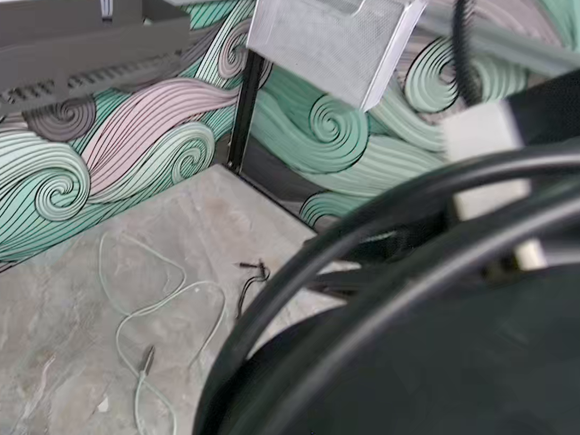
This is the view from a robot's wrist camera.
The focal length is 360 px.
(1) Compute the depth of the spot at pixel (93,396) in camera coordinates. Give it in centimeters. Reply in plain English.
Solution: From the viewpoint of this photo, the spot at pixel (93,396) is 45.0 cm away.
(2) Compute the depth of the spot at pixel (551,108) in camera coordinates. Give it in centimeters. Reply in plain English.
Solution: From the viewpoint of this photo, the spot at pixel (551,108) is 14.9 cm away.
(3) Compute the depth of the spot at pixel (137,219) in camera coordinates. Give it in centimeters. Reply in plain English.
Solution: From the viewpoint of this photo, the spot at pixel (137,219) is 72.3 cm away.
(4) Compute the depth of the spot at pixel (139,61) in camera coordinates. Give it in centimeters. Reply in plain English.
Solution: From the viewpoint of this photo, the spot at pixel (139,61) is 43.7 cm away.
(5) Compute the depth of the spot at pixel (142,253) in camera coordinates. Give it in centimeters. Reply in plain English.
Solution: From the viewpoint of this photo, the spot at pixel (142,253) is 66.3 cm away.
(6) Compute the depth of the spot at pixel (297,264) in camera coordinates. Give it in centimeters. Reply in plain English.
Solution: From the viewpoint of this photo, the spot at pixel (297,264) is 7.3 cm away.
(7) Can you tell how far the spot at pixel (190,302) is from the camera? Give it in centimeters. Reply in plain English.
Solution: The scene depth at the spot at pixel (190,302) is 61.8 cm.
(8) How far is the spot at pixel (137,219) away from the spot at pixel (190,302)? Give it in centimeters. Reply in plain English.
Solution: The direct distance between the spot at pixel (137,219) and the spot at pixel (190,302) works out to 22.9 cm.
